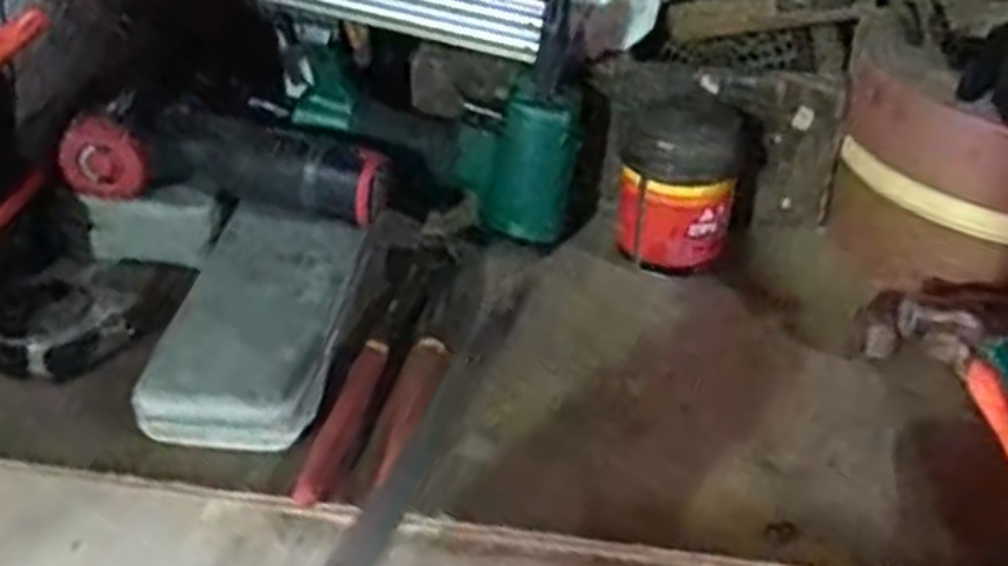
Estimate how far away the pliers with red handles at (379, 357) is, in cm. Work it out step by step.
Edge pixels: (439, 246), (294, 503)
True size ≈ 16.5 cm
Apparent size = √((439 − 294)² + (503 − 246)²) = 295 px
Focal length ≈ 1050 px
Distance = focal length × true size / apparent size = 1050 × 16.5 / 295 = 58.7 cm
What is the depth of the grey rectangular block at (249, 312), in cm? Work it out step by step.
Edge pixels: (287, 212), (209, 448)
True size ≈ 13.9 cm
Apparent size = √((287 − 209)² + (448 − 212)²) = 249 px
Distance = focal length × true size / apparent size = 1050 × 13.9 / 249 = 58.6 cm
